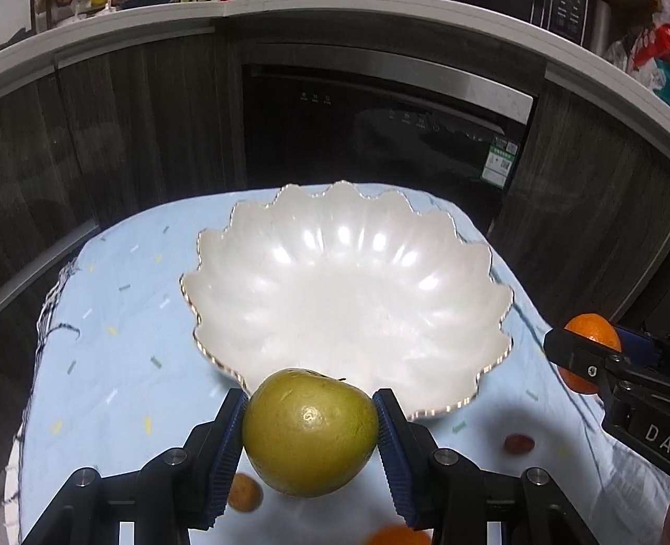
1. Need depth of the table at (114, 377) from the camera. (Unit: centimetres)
About 22 cm.
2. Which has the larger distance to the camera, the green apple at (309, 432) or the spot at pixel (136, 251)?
The spot at pixel (136, 251), I'd say.
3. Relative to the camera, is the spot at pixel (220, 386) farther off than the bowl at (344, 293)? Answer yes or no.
No
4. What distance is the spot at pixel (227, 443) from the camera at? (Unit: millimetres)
Its depth is about 77 mm.
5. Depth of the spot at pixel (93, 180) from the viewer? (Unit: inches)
The spot at pixel (93, 180) sits about 18 in away.
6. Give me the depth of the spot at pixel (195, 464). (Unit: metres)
0.06 m, roughly.
